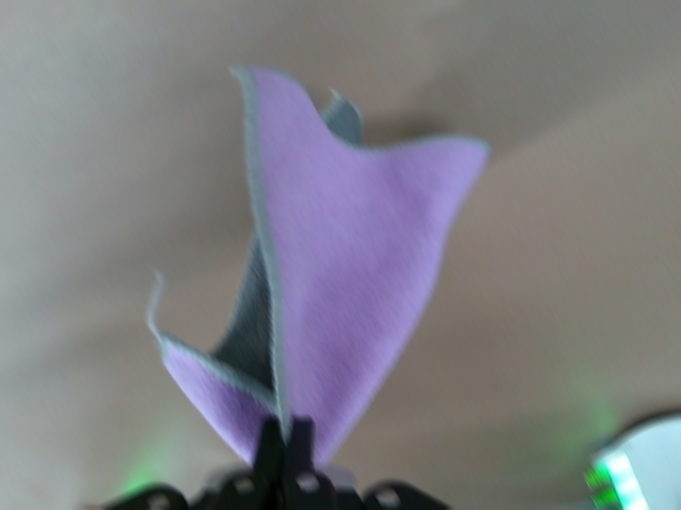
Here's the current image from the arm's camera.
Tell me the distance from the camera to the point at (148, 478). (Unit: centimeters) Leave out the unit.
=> 82
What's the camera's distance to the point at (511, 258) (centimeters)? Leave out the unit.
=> 45
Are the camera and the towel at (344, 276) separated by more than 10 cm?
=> Yes.
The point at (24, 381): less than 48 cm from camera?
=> No.
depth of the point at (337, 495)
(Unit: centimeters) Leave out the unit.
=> 12
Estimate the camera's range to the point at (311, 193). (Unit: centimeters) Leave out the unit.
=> 19
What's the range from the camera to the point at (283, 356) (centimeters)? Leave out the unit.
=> 16
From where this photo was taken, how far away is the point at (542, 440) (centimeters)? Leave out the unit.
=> 63
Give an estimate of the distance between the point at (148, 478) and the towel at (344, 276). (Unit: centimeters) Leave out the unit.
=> 82
